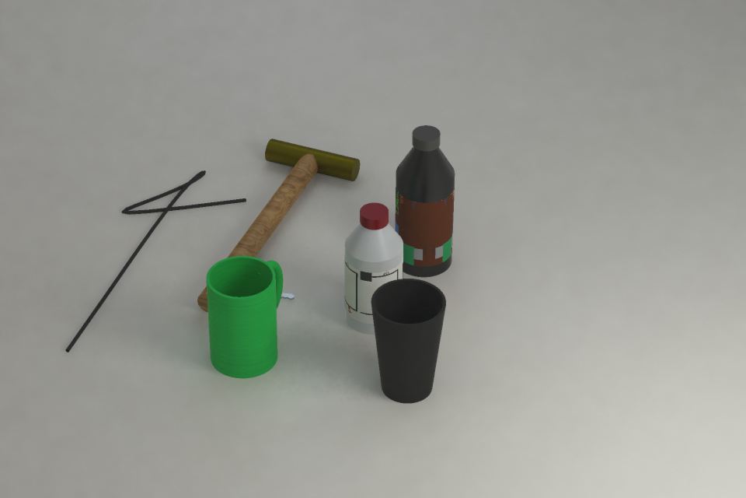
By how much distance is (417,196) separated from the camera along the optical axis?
2.33m

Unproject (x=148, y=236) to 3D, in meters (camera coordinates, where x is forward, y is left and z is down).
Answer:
(2.452, 0.253, -0.014)

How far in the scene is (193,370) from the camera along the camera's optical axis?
7.463 ft

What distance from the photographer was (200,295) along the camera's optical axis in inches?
92.11

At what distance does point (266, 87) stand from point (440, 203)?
1.433 feet

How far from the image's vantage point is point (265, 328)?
223.7cm

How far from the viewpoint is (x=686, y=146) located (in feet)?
8.54

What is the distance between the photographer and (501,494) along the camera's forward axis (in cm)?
213.1

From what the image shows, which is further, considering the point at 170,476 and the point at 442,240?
the point at 442,240

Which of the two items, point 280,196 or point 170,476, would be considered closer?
point 170,476

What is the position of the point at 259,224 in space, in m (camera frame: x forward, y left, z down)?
(2.434, 0.127, -0.027)

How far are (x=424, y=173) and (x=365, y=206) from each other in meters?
0.09

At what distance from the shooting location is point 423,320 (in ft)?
7.33

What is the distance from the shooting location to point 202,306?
2.35 meters

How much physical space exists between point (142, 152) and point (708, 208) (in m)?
0.67

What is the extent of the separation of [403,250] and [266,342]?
223 millimetres

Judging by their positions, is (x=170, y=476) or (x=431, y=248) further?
(x=431, y=248)
